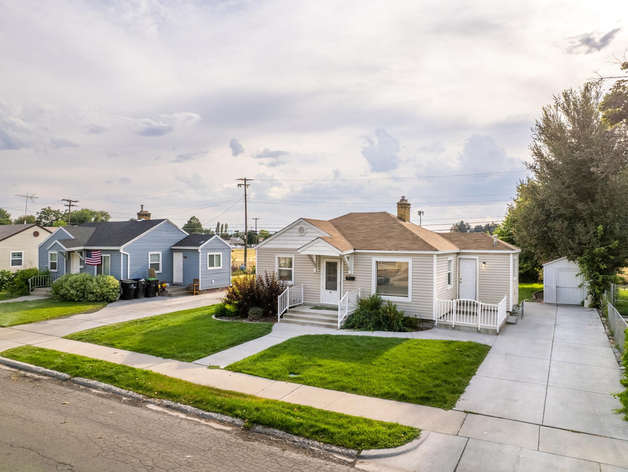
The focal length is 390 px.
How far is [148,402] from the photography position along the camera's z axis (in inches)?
313

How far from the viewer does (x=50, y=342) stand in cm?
1268

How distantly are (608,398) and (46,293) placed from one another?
26.9 metres

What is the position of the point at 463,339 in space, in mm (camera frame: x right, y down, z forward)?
(4790, 3301, 12322)

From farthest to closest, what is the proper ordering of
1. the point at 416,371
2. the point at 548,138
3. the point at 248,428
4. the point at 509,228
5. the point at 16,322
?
the point at 509,228, the point at 548,138, the point at 16,322, the point at 416,371, the point at 248,428

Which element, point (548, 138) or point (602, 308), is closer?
point (602, 308)

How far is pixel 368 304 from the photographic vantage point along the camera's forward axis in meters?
14.6

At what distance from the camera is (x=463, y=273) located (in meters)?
17.6

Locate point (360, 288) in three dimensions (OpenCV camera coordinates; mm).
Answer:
(1888, 2120, 15805)

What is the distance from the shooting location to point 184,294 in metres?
24.9

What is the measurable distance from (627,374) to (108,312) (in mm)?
18879

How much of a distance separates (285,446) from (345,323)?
8462mm

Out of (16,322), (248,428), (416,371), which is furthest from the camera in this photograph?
(16,322)

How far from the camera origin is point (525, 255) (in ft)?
90.0

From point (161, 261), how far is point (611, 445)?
2462cm

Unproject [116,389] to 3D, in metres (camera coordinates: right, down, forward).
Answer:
(-4.23, 3.30, 8.58)

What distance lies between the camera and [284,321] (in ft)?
50.5

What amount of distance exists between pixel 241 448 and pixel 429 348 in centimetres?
664

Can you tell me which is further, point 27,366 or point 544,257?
point 544,257

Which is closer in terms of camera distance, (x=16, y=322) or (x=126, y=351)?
(x=126, y=351)

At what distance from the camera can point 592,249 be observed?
18.7 m

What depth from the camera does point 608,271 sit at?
18.9 metres

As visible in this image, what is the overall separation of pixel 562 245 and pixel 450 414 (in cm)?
1693
